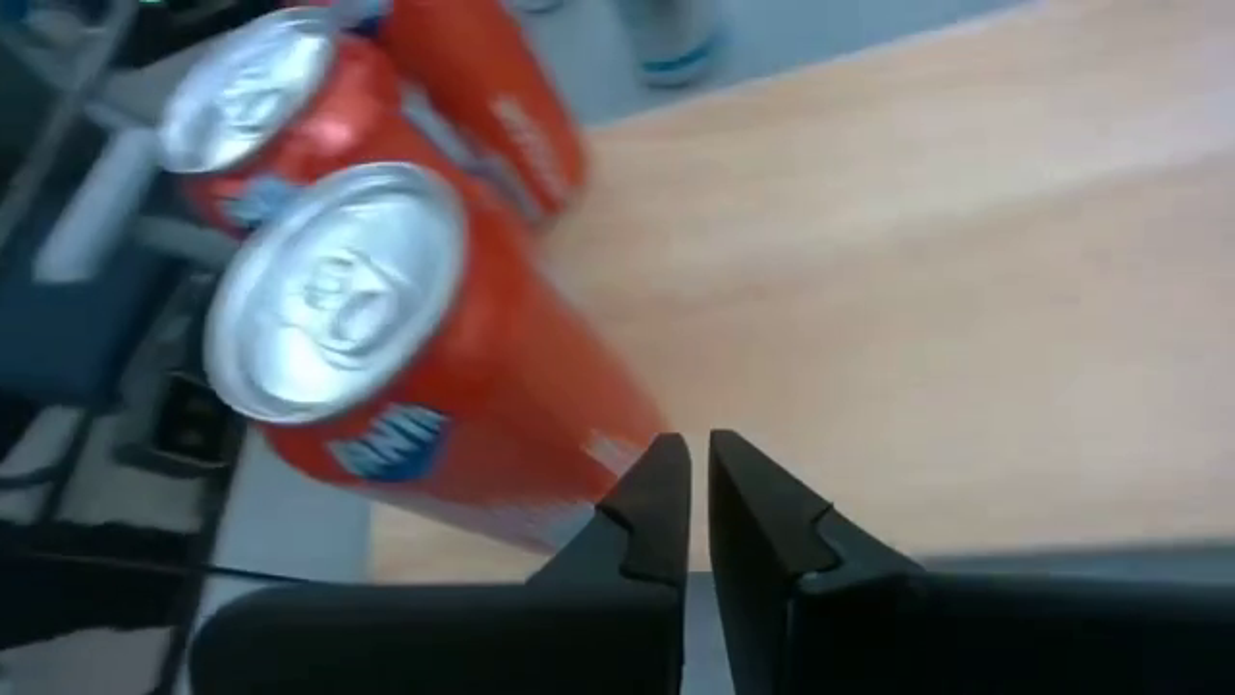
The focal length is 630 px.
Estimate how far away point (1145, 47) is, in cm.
21.1
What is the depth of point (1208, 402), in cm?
16.2
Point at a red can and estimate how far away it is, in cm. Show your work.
Location: (284, 107)
Endpoints: (161, 157), (398, 77)
Span in pixels = √((398 − 161)² + (157 − 77)²) = 250 px
Actual span ≈ 6.3 cm
Depth = focal length × actual span / span in pixels = 630 × 6.3 / 250 = 15.9 cm
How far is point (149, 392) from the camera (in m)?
0.305
